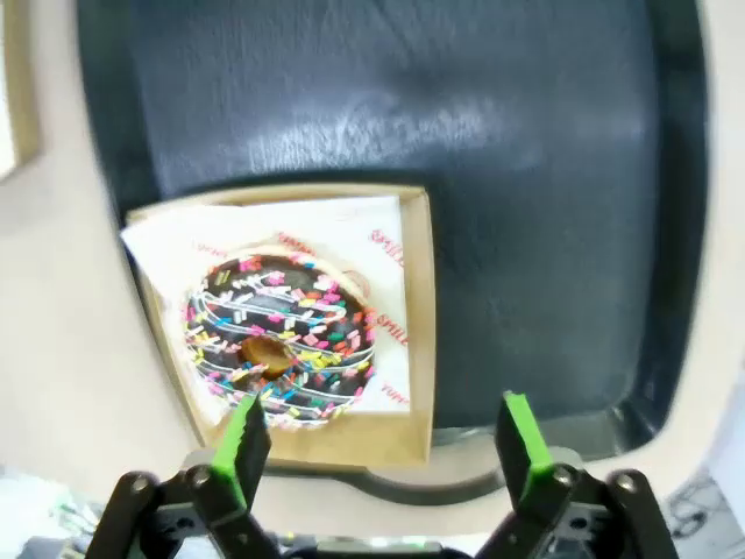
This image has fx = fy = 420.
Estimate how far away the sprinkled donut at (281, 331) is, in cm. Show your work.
True span: about 8.8 cm
Edge pixels: (200, 286), (364, 385)
Span in the image = sqrt((364 - 200)^2 + (385 - 286)^2) = 192 px
Depth = focal length * true span / span in the image = 420 * 8.8 / 192 = 19.3 cm
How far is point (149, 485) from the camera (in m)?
0.084
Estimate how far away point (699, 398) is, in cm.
22.6
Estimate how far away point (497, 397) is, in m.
0.232
